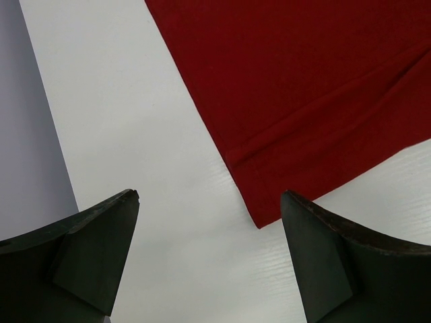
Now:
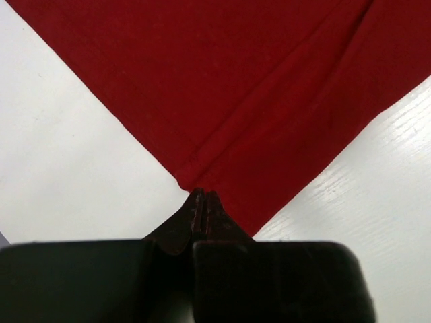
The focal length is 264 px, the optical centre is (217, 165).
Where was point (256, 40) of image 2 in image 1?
[320, 68]
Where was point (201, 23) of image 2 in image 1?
[282, 47]
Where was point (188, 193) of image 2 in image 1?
[229, 173]
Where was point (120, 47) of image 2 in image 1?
[215, 49]
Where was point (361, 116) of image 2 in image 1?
[390, 145]
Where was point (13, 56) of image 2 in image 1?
[133, 37]
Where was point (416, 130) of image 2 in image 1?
out of view
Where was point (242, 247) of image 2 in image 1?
on the gripper
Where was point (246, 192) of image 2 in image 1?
[278, 183]
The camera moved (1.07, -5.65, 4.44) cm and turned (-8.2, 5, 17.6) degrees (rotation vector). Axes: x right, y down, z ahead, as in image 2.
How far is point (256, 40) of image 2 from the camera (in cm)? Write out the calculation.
Same point in image 1: (320, 68)
Lens distortion: small
With the camera's turn undone = (320, 68) rotated by (8.2, -5, -17.6) degrees = (260, 1)
Shift in y = 1 − 40 = -39 px
Pixels from centre = 1 − 165 = -164 px
Depth = (focal length × move down − pixels from centre × move ahead) / shift = (264 × (-5.65) − (-164) × 4.44) / (-39) = (-1491.6 − (-728.16)) / (-39) = -763.44 / (-39) = 19.6 cm
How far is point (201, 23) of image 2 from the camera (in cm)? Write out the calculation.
Same point in image 1: (282, 47)
Lens distortion: small
With the camera's turn undone = (282, 47) rotated by (8.2, -5, -17.6) degrees = (216, -12)
Shift in y = -12 − 23 = -35 px
Pixels from centre = -12 − 165 = -177 px
Depth = (focal length × move down − pixels from centre × move ahead) / shift = (264 × (-5.65) − (-177) × 4.44) / (-35) = (-1491.6 − (-785.88)) / (-35) = -705.72 / (-35) = 20.2 cm
